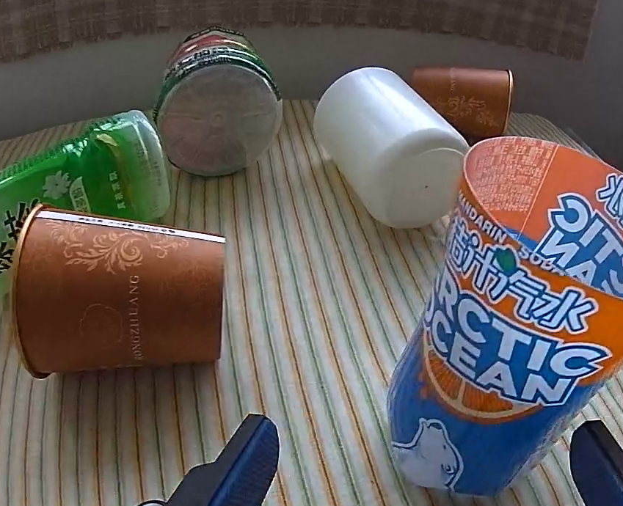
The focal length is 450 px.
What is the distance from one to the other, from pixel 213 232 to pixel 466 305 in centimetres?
19.3

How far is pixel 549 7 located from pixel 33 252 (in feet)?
1.79

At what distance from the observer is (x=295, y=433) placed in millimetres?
176

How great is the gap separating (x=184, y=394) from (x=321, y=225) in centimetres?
13.4

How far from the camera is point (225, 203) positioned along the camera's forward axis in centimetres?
28.6

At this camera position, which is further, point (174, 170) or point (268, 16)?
point (268, 16)

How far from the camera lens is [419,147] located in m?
0.24

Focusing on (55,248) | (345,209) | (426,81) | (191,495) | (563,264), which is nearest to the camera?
(191,495)

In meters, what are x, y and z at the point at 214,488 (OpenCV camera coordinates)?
(-0.022, 0.047, 0.082)

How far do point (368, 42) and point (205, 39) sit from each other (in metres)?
0.20

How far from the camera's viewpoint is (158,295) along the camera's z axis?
6.37 inches

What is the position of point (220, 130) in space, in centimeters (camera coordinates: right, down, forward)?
(-6.1, -7.9, 28.1)

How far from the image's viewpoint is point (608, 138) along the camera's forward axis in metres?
0.60

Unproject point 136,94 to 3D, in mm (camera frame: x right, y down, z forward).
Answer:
(-180, -157, 408)

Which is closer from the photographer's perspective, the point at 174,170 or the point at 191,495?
the point at 191,495

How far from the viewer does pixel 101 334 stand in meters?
0.16

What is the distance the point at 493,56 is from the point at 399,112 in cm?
30.6

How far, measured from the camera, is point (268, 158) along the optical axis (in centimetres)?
33.0

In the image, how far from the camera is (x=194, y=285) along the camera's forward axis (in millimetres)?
167

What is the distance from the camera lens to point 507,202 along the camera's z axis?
12.1cm

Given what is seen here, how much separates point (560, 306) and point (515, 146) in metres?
0.05

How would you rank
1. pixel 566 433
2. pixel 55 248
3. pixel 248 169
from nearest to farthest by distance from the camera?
pixel 55 248 < pixel 566 433 < pixel 248 169

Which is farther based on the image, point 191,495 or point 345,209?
point 345,209
